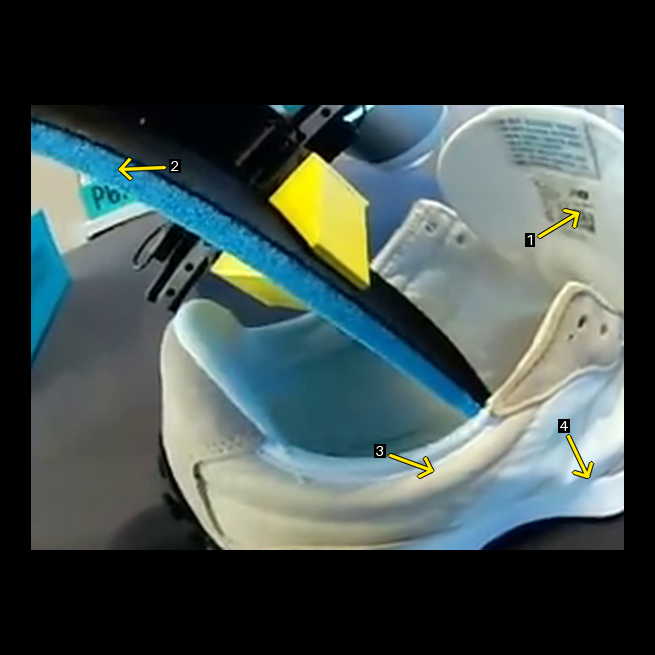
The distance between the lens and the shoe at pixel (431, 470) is 10.8 cm.
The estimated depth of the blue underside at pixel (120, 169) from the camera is 5.8 cm.
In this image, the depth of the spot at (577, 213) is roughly 13.2 cm.
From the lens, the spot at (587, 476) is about 14.2 cm away.
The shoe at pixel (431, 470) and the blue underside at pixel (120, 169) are 9.9 cm apart.
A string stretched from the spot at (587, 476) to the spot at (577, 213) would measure 10.1 cm.
